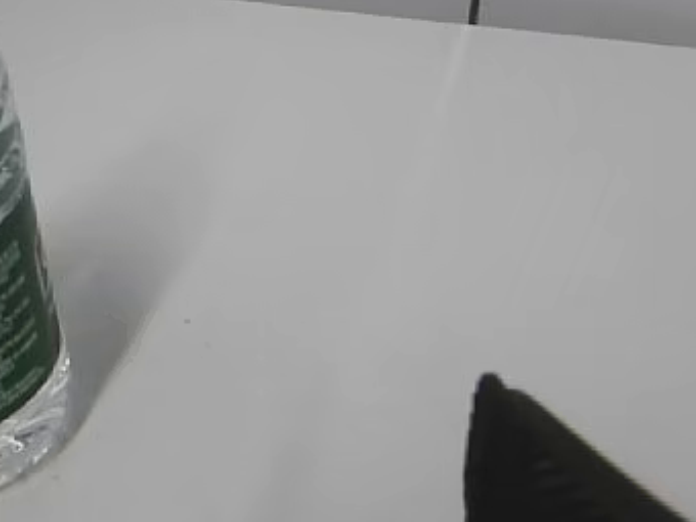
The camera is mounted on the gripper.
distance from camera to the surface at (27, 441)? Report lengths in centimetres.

24.6 cm

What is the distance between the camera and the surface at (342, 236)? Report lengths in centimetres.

34.3 cm

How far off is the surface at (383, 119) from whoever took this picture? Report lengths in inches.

15.9 in

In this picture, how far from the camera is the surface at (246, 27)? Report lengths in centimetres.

46.7 cm

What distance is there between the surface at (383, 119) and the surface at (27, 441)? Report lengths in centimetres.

21.0 cm

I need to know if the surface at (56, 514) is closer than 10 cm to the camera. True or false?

False

